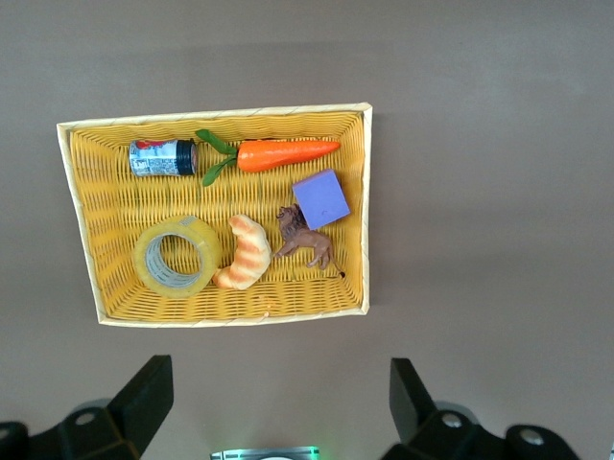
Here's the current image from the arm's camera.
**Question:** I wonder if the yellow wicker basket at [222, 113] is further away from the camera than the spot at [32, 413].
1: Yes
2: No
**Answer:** 2

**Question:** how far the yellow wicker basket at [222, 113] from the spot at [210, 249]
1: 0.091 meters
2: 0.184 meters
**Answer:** 2

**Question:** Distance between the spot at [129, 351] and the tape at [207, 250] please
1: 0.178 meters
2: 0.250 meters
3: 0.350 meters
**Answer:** 2

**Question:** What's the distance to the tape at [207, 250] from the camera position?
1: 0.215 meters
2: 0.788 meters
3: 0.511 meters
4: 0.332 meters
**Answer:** 3

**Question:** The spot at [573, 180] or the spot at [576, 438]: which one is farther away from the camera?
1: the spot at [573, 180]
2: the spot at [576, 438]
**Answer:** 2

